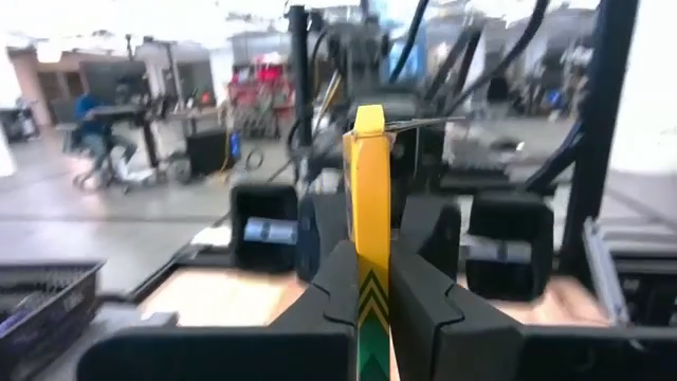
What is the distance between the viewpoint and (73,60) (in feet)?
14.509

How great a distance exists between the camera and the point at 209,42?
15.584 feet

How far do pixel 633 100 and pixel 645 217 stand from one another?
1.321m

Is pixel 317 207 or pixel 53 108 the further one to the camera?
pixel 53 108

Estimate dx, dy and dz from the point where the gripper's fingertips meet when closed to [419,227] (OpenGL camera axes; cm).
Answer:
(2.9, 0.3, -6.0)

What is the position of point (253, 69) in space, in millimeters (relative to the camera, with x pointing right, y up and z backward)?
(-1291, 1833, -5022)

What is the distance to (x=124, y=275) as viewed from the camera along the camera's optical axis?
2.417 m

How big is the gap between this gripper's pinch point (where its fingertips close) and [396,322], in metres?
0.028

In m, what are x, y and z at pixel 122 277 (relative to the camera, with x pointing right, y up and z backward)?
(-1.539, -0.588, -2.388)

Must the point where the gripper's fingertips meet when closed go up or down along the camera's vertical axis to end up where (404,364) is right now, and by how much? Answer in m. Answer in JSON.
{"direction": "down", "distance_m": 0.020}

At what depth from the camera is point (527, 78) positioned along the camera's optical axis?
13.761ft

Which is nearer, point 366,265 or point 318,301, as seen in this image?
point 318,301

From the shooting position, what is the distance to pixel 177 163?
472.1 cm

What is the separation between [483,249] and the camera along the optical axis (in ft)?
0.635

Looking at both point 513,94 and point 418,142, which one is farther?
point 513,94

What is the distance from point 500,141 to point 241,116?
453.8 centimetres

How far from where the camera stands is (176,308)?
563 mm

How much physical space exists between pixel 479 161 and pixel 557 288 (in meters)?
0.472

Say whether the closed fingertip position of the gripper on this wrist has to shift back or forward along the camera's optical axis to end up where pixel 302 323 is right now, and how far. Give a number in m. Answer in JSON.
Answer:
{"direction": "back", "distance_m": 0.051}

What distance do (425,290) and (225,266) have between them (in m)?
0.655

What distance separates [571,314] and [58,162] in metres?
6.055

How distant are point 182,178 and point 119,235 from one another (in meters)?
1.586

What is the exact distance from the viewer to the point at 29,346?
0.254 metres

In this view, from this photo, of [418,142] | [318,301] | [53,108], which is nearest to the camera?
[318,301]

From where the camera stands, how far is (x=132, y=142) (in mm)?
4592

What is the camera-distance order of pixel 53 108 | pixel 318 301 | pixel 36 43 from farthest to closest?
pixel 53 108 → pixel 36 43 → pixel 318 301

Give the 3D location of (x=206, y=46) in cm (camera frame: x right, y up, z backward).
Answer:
(-187.9, 206.9, -476.2)
